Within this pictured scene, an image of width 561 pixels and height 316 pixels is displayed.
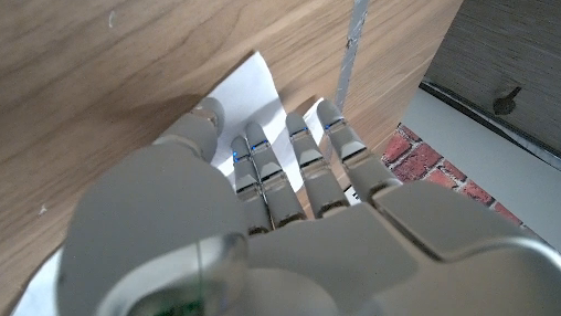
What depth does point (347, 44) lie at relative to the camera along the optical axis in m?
0.189

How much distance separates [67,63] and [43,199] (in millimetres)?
63

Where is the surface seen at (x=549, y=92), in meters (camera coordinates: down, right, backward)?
(-0.288, 1.275, -1.320)

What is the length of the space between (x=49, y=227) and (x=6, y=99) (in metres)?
0.066

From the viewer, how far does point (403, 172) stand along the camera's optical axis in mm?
708

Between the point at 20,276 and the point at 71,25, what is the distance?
0.128 metres

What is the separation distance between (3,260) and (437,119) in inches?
75.37

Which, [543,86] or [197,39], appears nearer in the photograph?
[197,39]

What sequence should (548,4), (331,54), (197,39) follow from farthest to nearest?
(548,4), (331,54), (197,39)

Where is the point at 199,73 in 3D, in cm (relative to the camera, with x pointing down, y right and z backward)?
(-3.9, -4.2, -12.1)

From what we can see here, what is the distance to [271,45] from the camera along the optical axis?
141 mm

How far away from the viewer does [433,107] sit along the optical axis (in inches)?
67.04

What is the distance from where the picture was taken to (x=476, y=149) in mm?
1512

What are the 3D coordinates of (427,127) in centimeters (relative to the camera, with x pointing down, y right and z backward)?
(-17.1, 89.6, -161.9)

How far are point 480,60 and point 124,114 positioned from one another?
1.813 m

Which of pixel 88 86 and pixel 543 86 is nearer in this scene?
pixel 88 86

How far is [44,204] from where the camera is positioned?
0.346ft

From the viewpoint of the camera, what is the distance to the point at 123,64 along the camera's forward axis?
95 mm

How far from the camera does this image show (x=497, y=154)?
1488 millimetres

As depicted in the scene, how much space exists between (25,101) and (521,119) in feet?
6.421

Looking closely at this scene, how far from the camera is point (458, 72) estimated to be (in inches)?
61.19

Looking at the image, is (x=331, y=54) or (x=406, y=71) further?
(x=406, y=71)

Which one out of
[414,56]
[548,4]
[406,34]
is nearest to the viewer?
[406,34]
